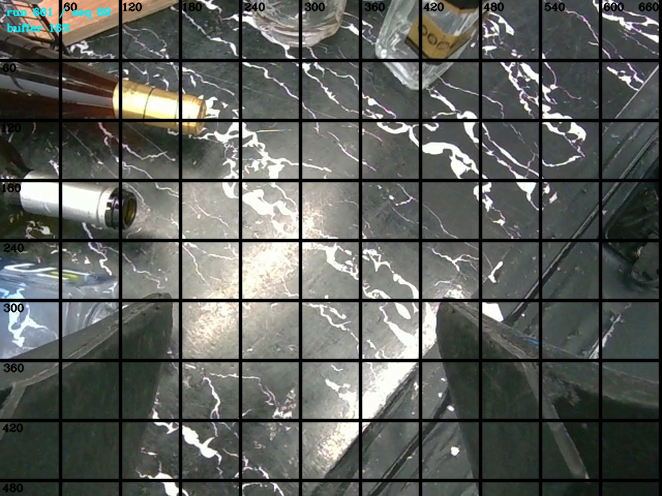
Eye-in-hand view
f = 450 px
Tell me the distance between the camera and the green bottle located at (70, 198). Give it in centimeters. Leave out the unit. 28.8
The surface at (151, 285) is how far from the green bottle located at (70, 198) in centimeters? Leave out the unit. 8.7
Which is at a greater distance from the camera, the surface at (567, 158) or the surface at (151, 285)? surface at (567, 158)
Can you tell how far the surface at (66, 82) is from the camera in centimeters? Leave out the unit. 31.5
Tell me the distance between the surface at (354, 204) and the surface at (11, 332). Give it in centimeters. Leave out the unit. 25.6
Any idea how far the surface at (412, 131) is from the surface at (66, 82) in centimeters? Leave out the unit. 28.0
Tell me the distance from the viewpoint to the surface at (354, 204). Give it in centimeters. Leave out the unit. 37.8
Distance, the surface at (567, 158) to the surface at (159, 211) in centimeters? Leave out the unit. 36.4
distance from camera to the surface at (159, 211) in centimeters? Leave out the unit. 35.4
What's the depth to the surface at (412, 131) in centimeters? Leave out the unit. 40.5
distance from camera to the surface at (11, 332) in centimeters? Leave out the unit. 24.2
